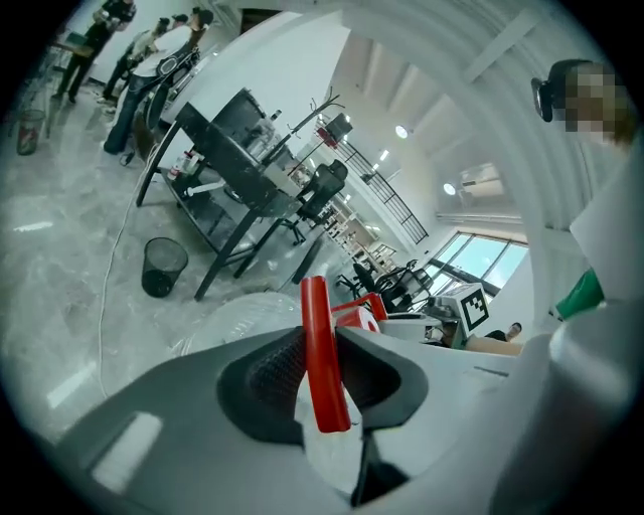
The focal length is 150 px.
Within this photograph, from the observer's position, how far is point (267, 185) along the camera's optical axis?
1.938 ft

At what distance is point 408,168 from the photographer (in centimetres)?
553.4

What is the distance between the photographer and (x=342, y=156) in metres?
5.844

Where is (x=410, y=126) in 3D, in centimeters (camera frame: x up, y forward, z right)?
(497.2, 436.5, 348.0)

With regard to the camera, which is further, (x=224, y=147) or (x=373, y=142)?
(x=373, y=142)

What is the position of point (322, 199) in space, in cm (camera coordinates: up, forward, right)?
(68.8, 187.2, 2.3)

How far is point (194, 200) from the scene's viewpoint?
0.863m

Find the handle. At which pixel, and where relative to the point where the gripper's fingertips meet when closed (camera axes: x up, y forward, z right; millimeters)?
(323, 352), offset (-7, -27, -6)

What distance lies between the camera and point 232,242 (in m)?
0.678

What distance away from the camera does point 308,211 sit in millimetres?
1906

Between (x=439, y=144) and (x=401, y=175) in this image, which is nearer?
(x=439, y=144)

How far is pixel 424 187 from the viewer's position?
5.757 metres

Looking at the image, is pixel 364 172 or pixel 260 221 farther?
pixel 364 172

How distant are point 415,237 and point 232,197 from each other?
7135mm

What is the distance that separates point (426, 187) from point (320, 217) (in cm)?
649.3

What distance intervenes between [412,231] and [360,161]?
3.857m

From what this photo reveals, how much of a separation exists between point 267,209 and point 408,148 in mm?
7373

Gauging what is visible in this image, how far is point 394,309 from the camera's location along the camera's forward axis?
2.061 meters
